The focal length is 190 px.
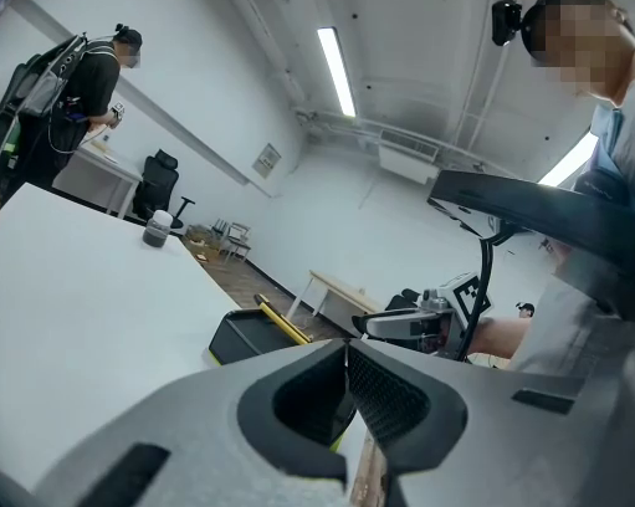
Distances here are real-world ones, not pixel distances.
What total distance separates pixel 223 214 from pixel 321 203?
1.813 meters

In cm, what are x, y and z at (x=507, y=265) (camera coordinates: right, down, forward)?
(301.1, 21.3, 211.9)

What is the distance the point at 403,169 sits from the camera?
2.696 m

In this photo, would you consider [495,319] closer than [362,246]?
Yes

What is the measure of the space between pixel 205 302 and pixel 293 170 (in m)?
3.912

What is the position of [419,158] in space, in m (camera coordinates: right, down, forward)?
(1.449, -1.396, 2.298)

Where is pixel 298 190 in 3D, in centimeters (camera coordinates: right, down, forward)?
(-39.2, -126.4, 370.4)

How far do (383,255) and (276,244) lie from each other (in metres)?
2.003

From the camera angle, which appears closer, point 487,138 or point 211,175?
point 487,138

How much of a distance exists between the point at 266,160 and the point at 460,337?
149.86 inches

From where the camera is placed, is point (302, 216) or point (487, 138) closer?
point (487, 138)

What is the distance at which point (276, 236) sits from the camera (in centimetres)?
366.5

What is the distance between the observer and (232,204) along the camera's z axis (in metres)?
3.326

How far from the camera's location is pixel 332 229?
329.8 cm

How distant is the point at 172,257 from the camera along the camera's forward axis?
533 mm

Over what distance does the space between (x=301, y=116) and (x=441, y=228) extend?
129.48 inches

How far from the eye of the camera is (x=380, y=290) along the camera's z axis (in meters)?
2.823

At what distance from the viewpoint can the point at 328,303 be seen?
3054mm

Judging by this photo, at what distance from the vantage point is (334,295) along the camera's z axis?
304.4 centimetres

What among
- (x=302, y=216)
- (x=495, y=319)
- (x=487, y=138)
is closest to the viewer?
(x=495, y=319)

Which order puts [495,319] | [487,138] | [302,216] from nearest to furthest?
[495,319]
[487,138]
[302,216]

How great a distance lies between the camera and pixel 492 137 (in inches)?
65.46

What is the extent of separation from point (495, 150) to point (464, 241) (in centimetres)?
151.1
